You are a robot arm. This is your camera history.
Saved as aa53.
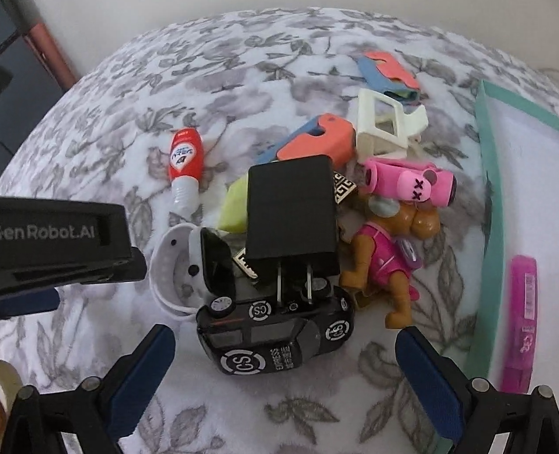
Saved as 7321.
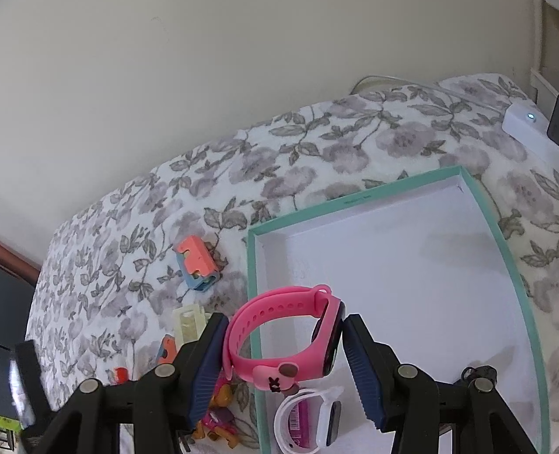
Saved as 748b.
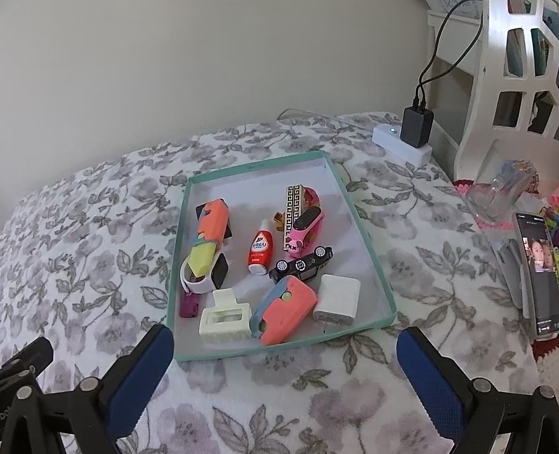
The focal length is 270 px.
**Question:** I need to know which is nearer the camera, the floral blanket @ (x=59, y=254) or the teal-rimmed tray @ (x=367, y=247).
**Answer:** teal-rimmed tray

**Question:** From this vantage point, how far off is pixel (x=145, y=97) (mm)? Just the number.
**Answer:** 554

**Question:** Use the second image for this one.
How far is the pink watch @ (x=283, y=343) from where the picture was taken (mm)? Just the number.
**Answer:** 229

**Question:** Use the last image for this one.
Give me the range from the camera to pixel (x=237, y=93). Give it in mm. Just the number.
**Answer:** 573

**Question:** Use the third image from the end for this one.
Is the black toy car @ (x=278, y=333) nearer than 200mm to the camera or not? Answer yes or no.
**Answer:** Yes

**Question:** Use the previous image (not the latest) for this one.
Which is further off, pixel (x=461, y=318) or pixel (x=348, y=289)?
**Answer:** pixel (x=348, y=289)

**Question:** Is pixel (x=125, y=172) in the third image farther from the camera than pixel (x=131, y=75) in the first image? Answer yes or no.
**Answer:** Yes

